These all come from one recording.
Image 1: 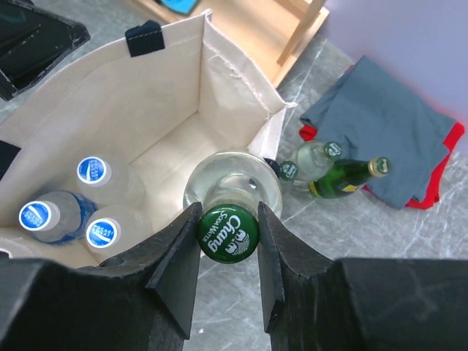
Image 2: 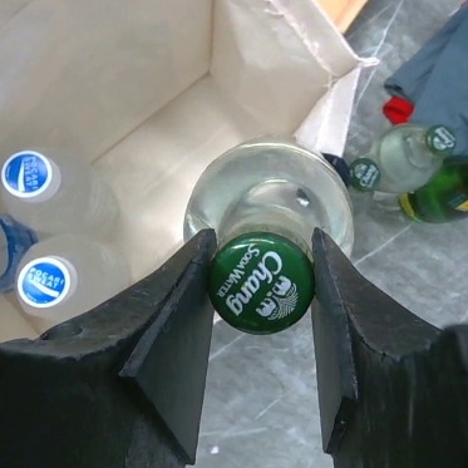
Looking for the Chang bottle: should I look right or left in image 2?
right
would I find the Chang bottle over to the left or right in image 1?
right
